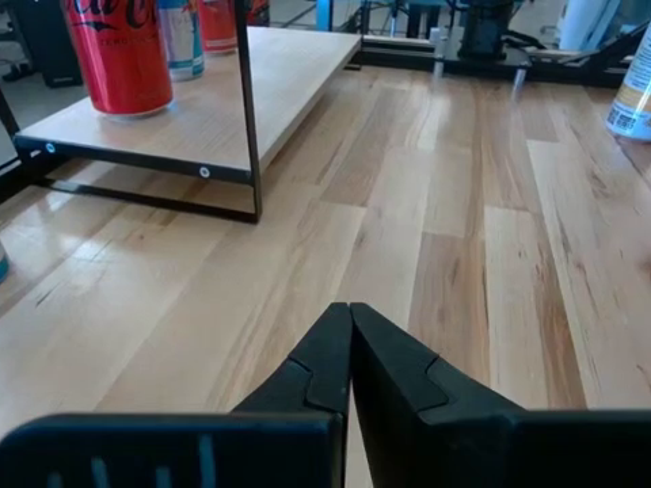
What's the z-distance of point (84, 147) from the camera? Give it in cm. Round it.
That's 32 centimetres.

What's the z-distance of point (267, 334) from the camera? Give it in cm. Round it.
That's 24 centimetres.

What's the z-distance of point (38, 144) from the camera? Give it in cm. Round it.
That's 33 centimetres.

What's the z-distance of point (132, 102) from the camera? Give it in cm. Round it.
That's 34 centimetres.

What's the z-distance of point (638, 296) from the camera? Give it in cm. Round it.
That's 27 centimetres.

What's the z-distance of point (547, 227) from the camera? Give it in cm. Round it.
That's 33 centimetres.

